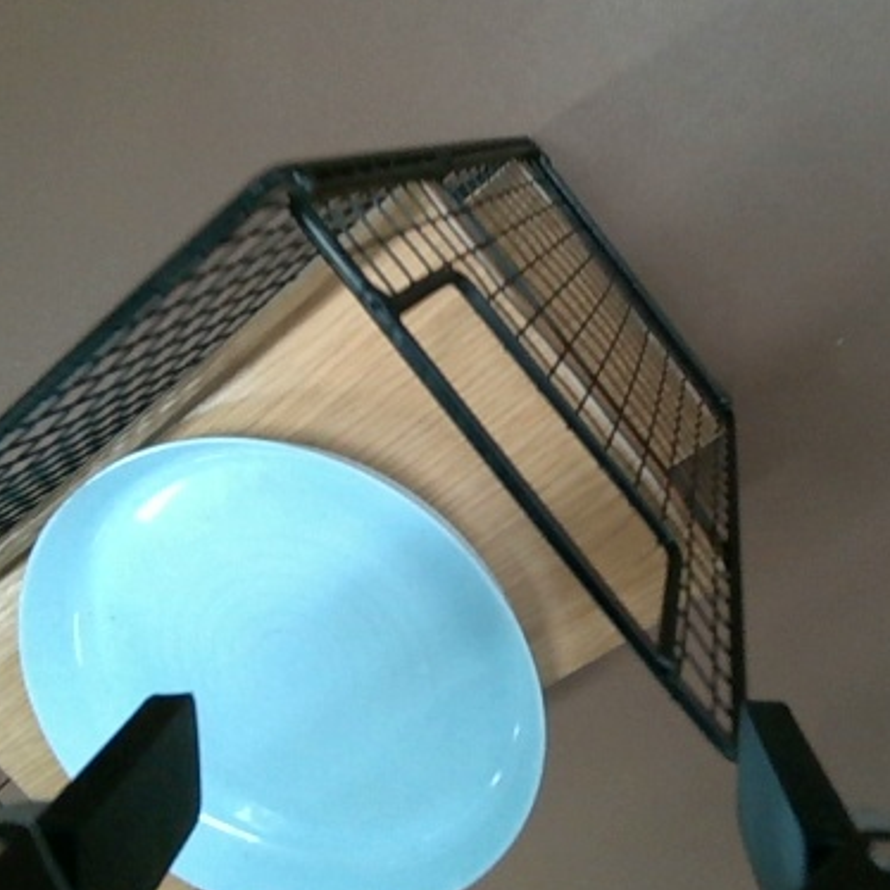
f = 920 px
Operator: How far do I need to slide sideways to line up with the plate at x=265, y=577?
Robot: 7.6 cm left
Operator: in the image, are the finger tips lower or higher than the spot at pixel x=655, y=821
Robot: higher
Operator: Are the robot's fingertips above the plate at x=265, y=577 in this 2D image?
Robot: no
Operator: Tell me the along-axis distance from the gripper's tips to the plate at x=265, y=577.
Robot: 13.3 cm
